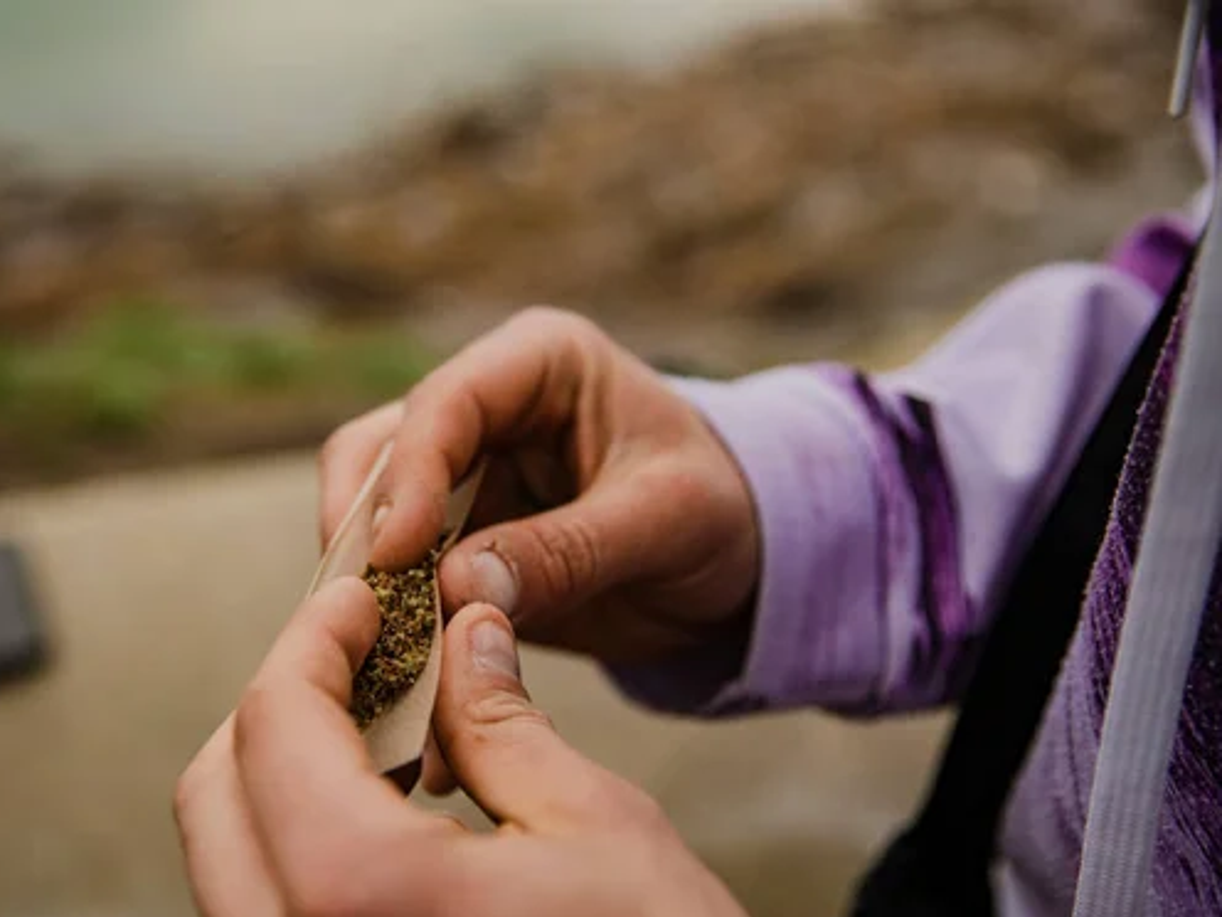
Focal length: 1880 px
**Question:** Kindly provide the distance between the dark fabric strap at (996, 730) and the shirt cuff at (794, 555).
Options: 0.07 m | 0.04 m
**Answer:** 0.07 m

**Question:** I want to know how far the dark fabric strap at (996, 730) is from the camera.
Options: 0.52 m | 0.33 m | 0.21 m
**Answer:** 0.52 m

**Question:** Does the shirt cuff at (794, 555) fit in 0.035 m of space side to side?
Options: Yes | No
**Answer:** No

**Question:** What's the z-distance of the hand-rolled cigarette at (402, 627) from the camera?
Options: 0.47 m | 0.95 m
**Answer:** 0.47 m

